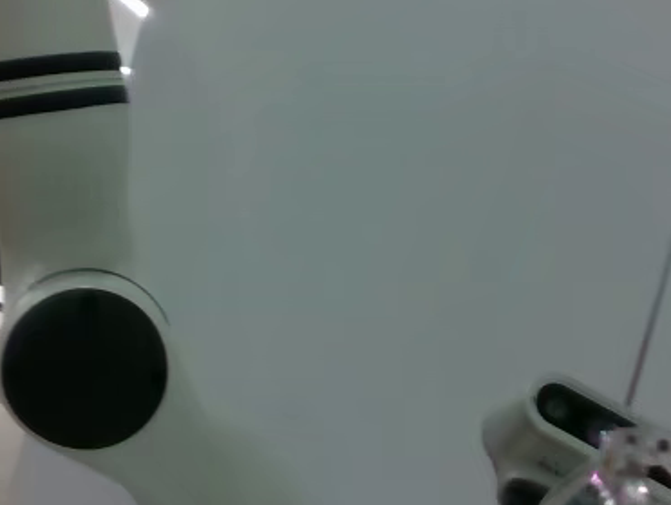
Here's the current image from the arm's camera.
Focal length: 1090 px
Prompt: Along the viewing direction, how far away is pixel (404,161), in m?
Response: I'd estimate 0.720m.

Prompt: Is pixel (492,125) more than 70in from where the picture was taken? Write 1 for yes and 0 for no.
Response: 0

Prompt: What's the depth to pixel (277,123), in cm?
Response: It's roughly 72.8cm from the lens.

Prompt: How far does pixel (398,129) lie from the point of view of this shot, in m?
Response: 0.721m or so.

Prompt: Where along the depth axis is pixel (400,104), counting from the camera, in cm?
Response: Maybe 72.2cm.

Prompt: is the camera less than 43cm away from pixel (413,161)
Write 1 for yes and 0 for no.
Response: 0

